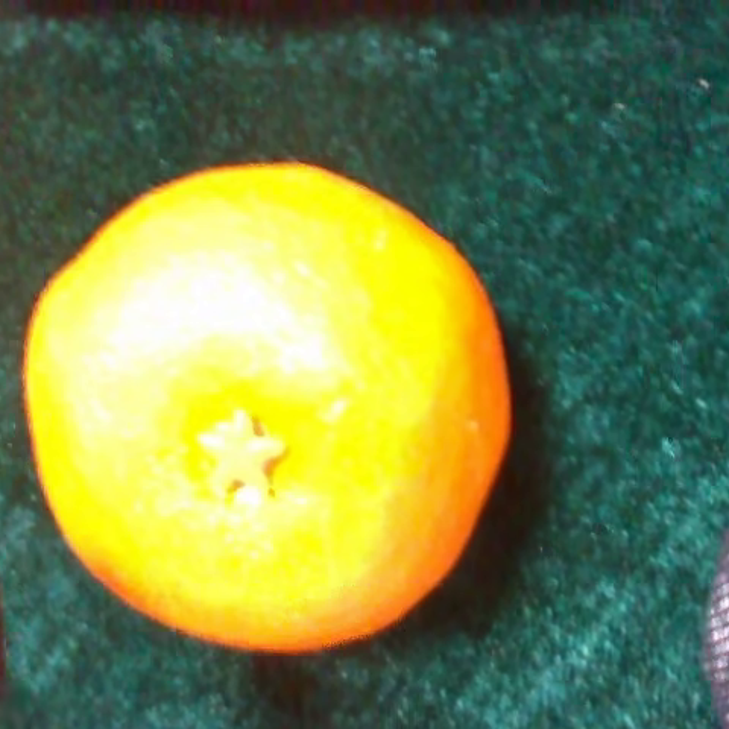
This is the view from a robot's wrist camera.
So is the orange at pixel (269, 398) left of the fingers, or right of them?
Left

How far do you have to raise or lower the gripper, in its own frame, to point straight at the orange at pixel (269, 398)?
25 millimeters up

How far is the orange at pixel (269, 398) beyond where the jaws currently end, along the gripper axis?
About 11 millimeters

